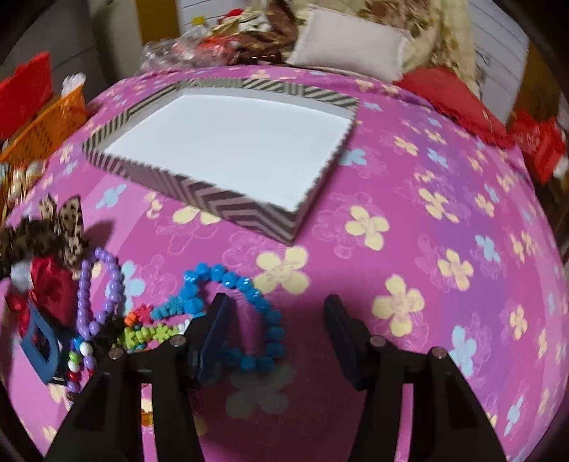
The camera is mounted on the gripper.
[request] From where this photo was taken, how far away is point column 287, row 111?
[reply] Estimated at 0.258 m.
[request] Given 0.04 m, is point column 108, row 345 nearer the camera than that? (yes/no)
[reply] No.
